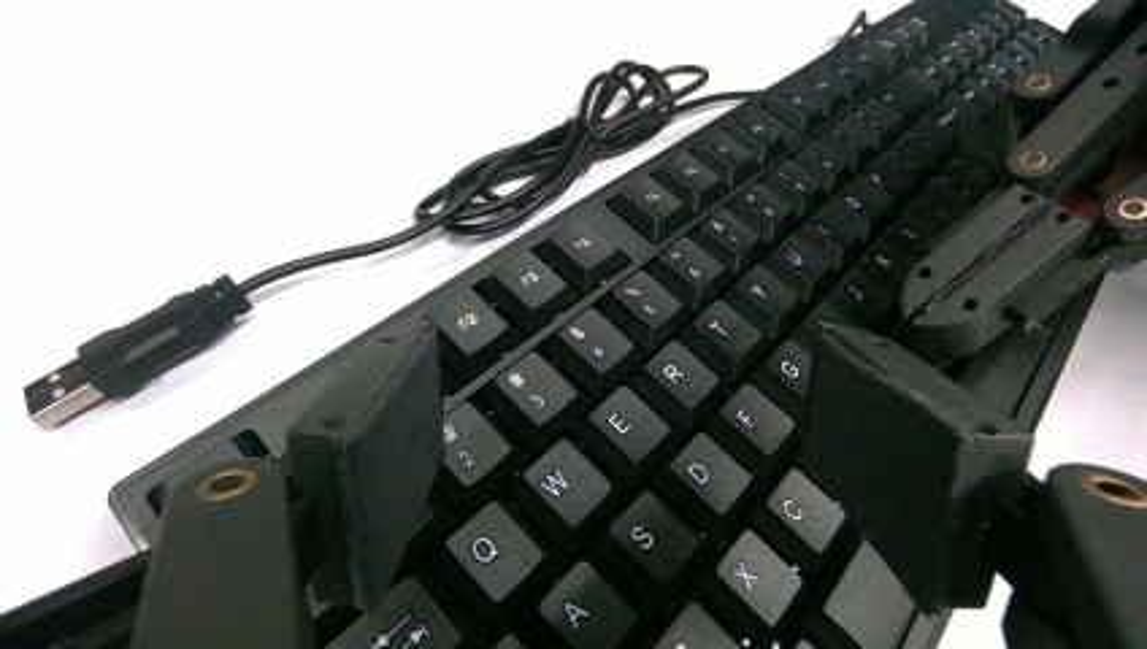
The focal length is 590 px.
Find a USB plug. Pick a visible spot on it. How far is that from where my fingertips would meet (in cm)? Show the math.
Where the fingertips would meet: at (623, 363), depth: about 11.4 cm
USB plug: at (133, 352), depth: about 12.7 cm
Forward = object depth - fingertip depth = 12.7 - 11.4 = 1.3 cm
Right of the fingertips: about -10.6 cm
Down from the fingertips: about -0.1 cm
Straight-line distance = sqrt(forward^2 + right^2 + down^2) = sqrt(1.3^2 + (-10.6)^2 + (-0.1)^2) = 10.7 cm
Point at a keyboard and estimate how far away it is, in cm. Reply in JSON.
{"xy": [634, 525], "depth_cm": 11.4}
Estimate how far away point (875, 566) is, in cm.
11.9
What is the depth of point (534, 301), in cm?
13.8
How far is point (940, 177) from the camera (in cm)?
20.3
